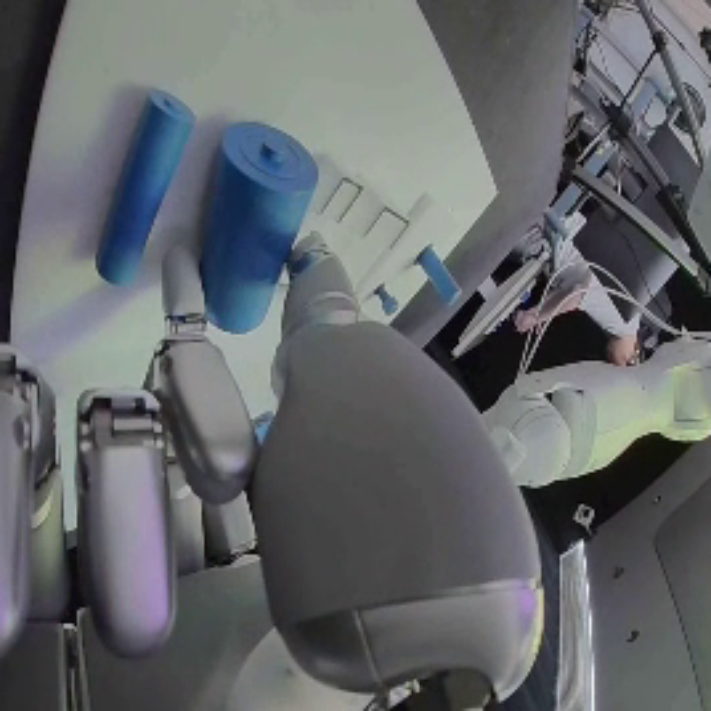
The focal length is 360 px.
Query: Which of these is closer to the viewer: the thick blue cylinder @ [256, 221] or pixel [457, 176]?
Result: It's the thick blue cylinder @ [256, 221].
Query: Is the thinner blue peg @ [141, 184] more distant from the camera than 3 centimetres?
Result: Yes
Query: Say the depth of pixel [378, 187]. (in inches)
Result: Roughly 7.6 inches from the viewpoint.
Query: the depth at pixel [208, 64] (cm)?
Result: 8.4 centimetres, roughly.
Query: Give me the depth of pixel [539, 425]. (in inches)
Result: Roughly 15.6 inches.
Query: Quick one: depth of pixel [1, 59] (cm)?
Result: 4.3 centimetres or so.
